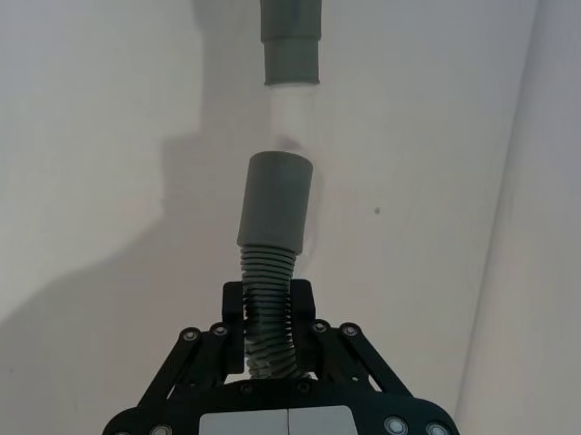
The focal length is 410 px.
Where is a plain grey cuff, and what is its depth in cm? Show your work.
Position in the image: (278, 202)
Edge pixels: (269, 246), (283, 152)
Apparent span = √((283 - 269)² + (246 - 152)²) = 95 px
Actual span ≈ 4.0 cm
Depth = focal length · actual span / apparent span = 410 · 4.0 / 95 = 17.3 cm
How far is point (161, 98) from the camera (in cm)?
21.2
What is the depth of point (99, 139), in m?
0.206
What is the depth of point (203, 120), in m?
0.222
